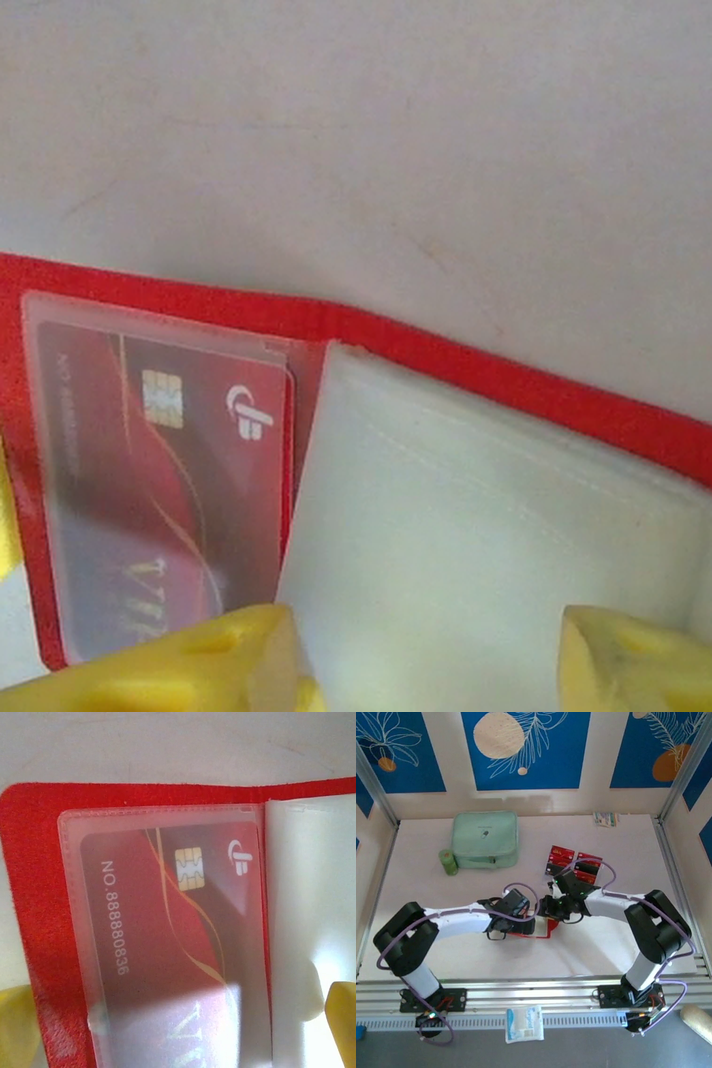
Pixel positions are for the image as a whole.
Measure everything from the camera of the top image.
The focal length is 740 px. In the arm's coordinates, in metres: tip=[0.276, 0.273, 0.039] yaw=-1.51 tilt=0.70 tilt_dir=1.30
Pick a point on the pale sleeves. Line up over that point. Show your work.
Pale sleeves: at (480, 564)
Going straight down, the gripper lands at: (527, 565)
Offset right in the image ≈ -0.008 m
Offset up in the image ≈ -0.003 m
Image right, in the arm's axes = (cos(yaw), sin(yaw)) = (cos(-1.51), sin(-1.51)) = (0.061, -0.998)
Image up, in the arm's axes = (-sin(yaw), cos(yaw)) = (0.998, 0.061)
Move = offset right × image right + offset up × image up = -0.008 × (0.061, -0.998) + (-0.003) × (0.998, 0.061) = (-0.003, 0.008) m
Target = tip + move = (0.276, 0.273) + (-0.003, 0.008) = (0.273, 0.281) m
Length of the move = √((-0.003)² + 0.008²) = 0.009 m
Already lined up (within 0.02 m)? 0.009 < 0.02, so yes
